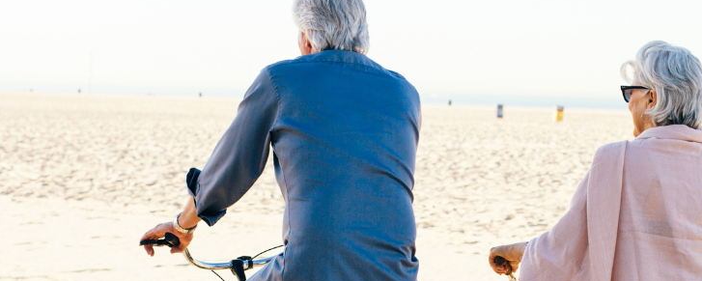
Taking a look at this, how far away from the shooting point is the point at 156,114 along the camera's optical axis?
143ft

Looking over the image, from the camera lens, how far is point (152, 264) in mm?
9258

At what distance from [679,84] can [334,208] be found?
822 millimetres

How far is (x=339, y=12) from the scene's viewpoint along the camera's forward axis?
2.74 meters

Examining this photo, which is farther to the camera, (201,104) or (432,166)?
(201,104)

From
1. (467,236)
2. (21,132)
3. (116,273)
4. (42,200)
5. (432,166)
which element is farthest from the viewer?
(21,132)

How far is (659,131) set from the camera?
2453 millimetres

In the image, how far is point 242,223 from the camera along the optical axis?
12.0 meters

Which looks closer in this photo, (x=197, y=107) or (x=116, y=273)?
(x=116, y=273)

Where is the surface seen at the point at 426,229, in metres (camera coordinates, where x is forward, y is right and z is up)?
(11.73, 0.79, -0.93)

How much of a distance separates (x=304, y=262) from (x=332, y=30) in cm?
56

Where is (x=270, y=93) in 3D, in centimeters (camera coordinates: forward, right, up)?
(263, -18, 11)

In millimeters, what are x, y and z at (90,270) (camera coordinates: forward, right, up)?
(8913, -2041, -1025)

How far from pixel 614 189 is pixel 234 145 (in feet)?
2.95

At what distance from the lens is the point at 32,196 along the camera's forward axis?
14.5m

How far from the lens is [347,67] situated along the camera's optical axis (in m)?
2.68

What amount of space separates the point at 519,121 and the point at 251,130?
38.1 meters

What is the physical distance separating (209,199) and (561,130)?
31537mm

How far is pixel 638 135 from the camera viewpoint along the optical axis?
2538 mm

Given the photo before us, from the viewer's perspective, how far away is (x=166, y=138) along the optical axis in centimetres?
2729

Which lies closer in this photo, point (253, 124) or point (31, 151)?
point (253, 124)

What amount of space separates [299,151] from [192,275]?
625 centimetres

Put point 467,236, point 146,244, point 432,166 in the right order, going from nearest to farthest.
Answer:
point 146,244 < point 467,236 < point 432,166
